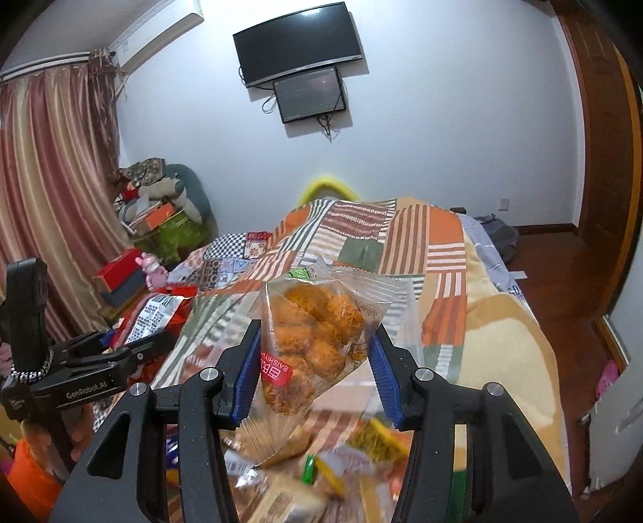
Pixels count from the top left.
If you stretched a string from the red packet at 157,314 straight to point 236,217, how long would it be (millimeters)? approx. 1720mm
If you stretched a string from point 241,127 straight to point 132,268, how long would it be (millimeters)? approx. 1103mm
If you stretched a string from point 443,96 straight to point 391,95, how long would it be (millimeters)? approx. 330mm
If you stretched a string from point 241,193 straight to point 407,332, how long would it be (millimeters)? approx. 1623mm
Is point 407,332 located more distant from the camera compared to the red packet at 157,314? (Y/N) Y
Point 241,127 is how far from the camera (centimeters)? approx. 141.6cm
